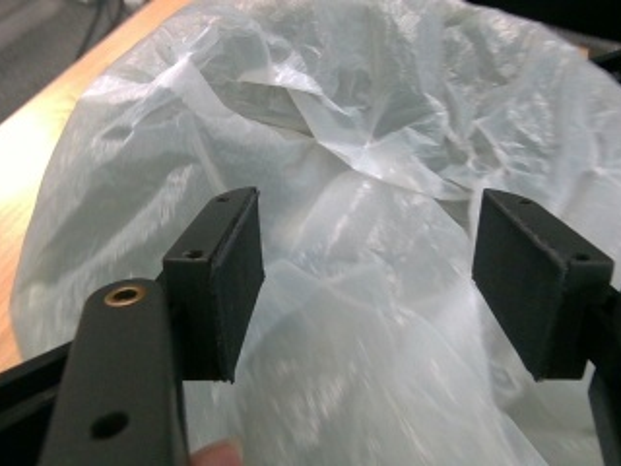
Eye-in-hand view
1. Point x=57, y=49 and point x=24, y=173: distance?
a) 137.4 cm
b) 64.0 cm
a)
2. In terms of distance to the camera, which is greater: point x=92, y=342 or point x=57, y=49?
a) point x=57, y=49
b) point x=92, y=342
a)
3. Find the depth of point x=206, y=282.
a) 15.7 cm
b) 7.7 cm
b)
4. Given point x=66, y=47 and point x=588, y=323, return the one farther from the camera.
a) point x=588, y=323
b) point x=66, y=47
b)
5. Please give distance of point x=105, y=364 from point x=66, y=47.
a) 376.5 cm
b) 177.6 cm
b)
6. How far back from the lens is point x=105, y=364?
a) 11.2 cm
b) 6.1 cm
b)
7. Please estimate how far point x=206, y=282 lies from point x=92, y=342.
2.0 cm
